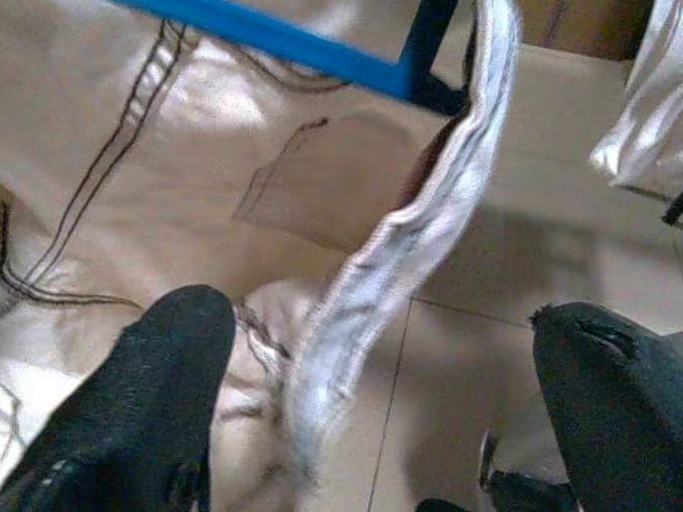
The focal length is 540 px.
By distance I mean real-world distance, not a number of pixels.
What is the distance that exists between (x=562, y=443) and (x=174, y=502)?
6.4 centimetres

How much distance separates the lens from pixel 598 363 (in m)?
0.080

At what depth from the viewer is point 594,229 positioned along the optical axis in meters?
1.025

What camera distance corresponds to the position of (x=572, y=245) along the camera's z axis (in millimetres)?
999

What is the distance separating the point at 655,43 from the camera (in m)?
0.417

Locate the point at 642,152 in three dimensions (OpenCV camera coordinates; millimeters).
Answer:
(264, -91, 477)

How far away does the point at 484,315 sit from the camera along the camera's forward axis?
0.913m

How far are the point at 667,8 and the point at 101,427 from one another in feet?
1.555

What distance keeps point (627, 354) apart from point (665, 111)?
0.456 m

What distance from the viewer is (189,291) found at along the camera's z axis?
8.8 cm

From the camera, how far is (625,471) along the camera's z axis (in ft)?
0.238

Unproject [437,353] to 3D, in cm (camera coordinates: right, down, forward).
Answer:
(15.6, 15.8, 87.7)

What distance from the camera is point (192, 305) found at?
8.4 centimetres

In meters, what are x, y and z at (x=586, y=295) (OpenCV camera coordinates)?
(0.429, 0.070, 0.947)

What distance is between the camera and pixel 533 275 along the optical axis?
957 millimetres

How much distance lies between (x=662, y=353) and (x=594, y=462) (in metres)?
0.019
